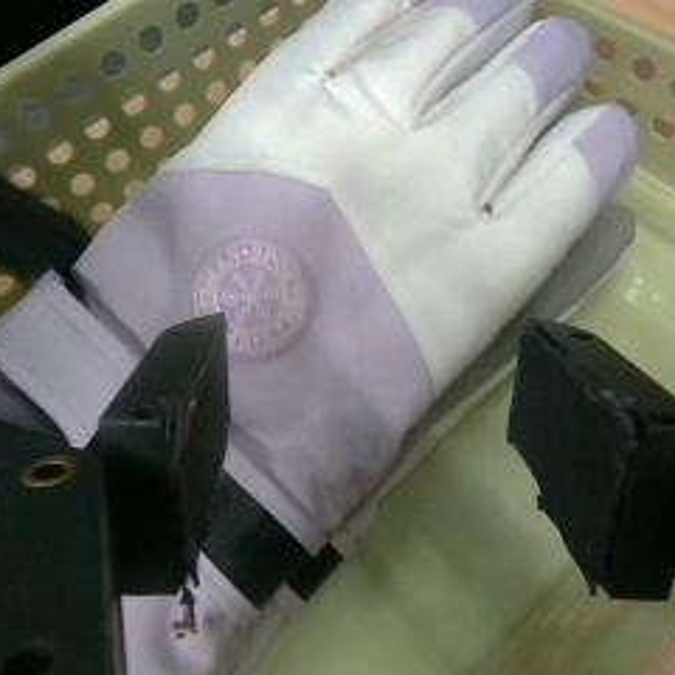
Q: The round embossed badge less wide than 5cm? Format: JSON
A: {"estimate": true}
